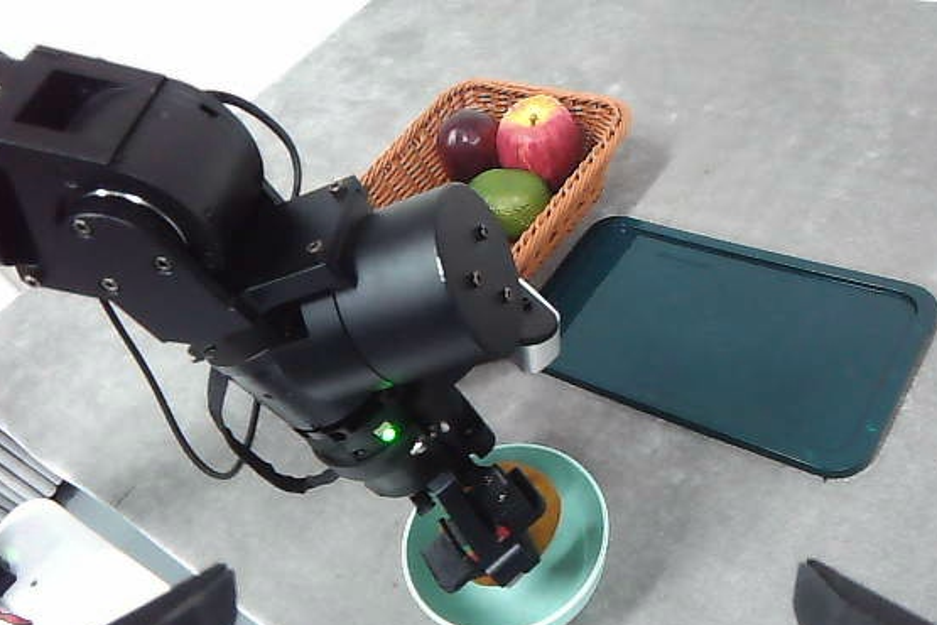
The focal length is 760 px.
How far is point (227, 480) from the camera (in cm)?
57.2
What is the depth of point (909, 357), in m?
0.49
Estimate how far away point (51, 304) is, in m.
0.76
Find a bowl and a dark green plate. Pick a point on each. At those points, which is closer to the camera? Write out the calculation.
Bowl: pixel (578, 575), depth: about 43.3 cm
Dark green plate: pixel (738, 347), depth: about 53.0 cm
Compare the depths: 43.3 < 53.0
Closer: bowl
